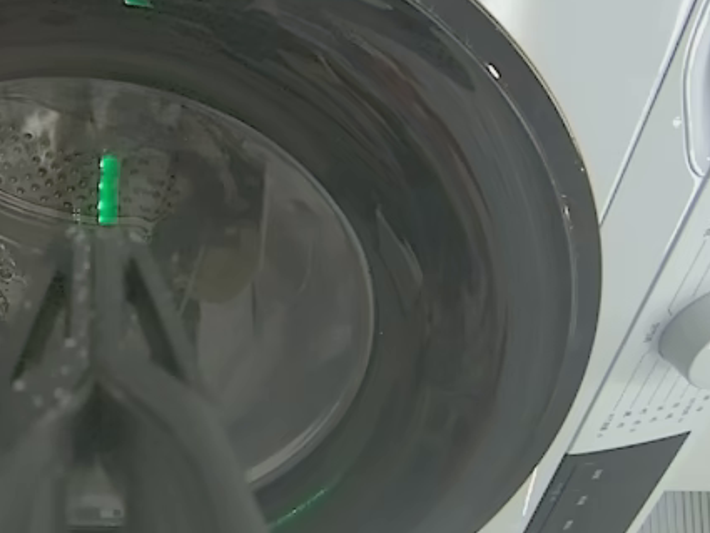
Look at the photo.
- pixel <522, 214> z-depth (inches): 14.8
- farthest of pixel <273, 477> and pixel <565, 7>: pixel <273, 477>
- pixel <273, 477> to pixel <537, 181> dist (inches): 9.1
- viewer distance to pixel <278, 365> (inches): 18.5
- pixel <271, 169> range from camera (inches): 15.3
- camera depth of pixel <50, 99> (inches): 14.2
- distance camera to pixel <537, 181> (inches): 14.4
